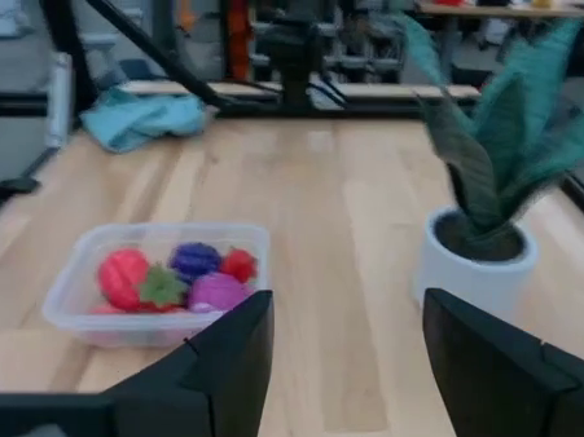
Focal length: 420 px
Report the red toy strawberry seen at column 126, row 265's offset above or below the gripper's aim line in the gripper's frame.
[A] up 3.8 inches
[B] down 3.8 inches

[B]

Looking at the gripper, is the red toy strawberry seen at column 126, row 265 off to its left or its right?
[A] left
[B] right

[A]

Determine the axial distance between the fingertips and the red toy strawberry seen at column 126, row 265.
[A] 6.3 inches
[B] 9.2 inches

[B]

